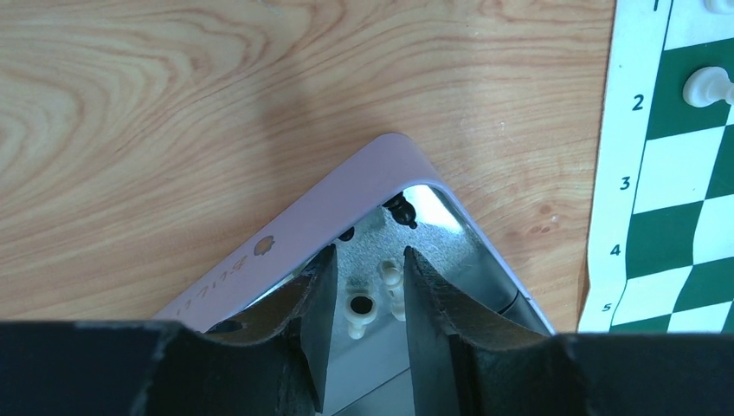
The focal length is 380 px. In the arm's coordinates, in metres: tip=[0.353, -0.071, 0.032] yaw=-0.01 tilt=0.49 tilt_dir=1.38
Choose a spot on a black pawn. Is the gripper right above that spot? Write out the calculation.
Black pawn: pixel (401, 208)
Going straight down, the gripper lands at: (366, 232)
Gap right in the picture ≈ 0.014 m
Gap up in the picture ≈ 0.014 m
Picture right, in the arm's axes = (cos(yaw), sin(yaw)) = (cos(-0.01), sin(-0.01)) = (1.000, -0.010)
Picture up, in the arm's axes = (-sin(yaw), cos(yaw)) = (0.010, 1.000)
Move = gap right * picture right + gap up * picture up = 0.014 * (1.000, -0.010) + 0.014 * (0.010, 1.000) = (0.014, 0.014) m
New position = tip + move = (0.353, -0.071) + (0.014, 0.014) = (0.367, -0.057) m
Distance to move = sqrt(0.014^2 + 0.014^2) = 0.01980 m
Lined up (within 0.02 m)? 0.01980 < 0.02, so yes
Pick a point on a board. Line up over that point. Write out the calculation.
Board: pixel (661, 233)
Going straight down, the gripper lands at: (366, 232)
Gap right in the picture ≈ 0.150 m
Gap up in the picture ≈ -0.006 m
Picture right, in the arm's axes = (cos(yaw), sin(yaw)) = (cos(-0.01), sin(-0.01)) = (1.000, -0.010)
Picture up, in the arm's axes = (-sin(yaw), cos(yaw)) = (0.010, 1.000)
Move = gap right * picture right + gap up * picture up = 0.150 * (1.000, -0.010) + (-0.006) * (0.010, 1.000) = (0.150, -0.007) m
New position = tip + move = (0.353, -0.071) + (0.150, -0.007) = (0.503, -0.078) m
Distance to move = sqrt(0.150^2 + (-0.007)^2) = 0.150 m
Lined up to begin with (within 0.02 m)? 0.150 >= 0.02, so no
